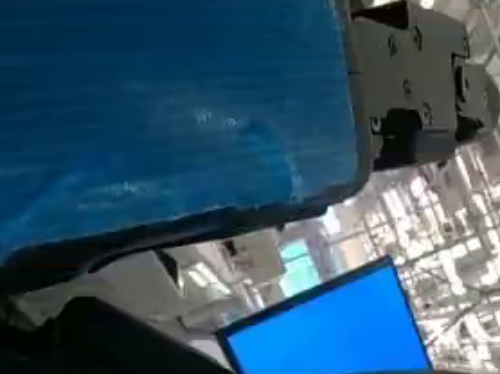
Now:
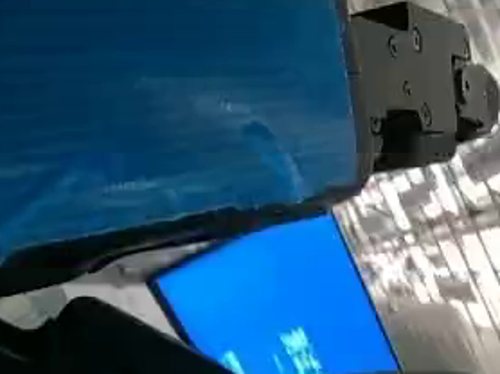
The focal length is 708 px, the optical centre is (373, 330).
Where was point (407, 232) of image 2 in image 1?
[462, 299]
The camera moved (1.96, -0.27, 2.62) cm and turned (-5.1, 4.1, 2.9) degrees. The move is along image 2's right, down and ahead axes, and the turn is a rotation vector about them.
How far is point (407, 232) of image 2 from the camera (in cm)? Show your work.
Same point in image 1: (462, 299)
Lens distortion: small
Corrected for the turn = (462, 299) rotated by (5.1, -4.1, -2.9) degrees = (408, 233)
Shift in x = 408 - 407 = 1 px, too small to triangulate
Estimated depth ≈ 549.5 cm
